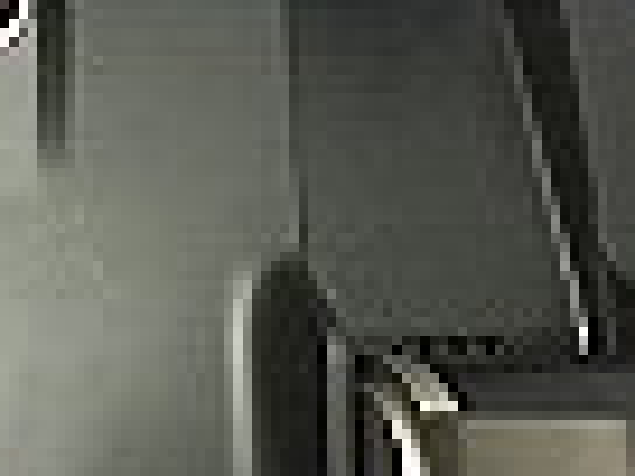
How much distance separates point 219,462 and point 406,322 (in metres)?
0.14

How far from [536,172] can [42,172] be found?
31.1 cm

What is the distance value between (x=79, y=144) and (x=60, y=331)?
0.314 feet

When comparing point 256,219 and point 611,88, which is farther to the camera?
point 611,88

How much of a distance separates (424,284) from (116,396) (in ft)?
0.64

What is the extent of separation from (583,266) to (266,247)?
204 millimetres

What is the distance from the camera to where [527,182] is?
54.7 cm

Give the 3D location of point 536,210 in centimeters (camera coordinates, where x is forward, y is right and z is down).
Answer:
(54.1, 13.3, -1.7)

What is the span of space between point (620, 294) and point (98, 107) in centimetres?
31.3

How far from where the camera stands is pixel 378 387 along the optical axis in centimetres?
38.5

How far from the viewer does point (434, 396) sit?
0.36m

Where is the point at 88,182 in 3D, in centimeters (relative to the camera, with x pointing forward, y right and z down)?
(40.9, -11.5, -2.8)

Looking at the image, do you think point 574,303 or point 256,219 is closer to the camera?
point 256,219

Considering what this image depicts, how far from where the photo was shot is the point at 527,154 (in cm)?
55.5

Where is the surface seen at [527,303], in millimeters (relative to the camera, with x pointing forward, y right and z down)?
(516, 122, 39)

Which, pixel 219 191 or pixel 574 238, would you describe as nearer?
pixel 219 191

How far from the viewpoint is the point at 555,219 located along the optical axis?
0.54 meters

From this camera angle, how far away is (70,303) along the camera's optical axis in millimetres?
391

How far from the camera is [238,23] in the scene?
1.530ft

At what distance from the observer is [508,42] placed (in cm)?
58.6

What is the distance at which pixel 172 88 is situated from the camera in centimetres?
44.1
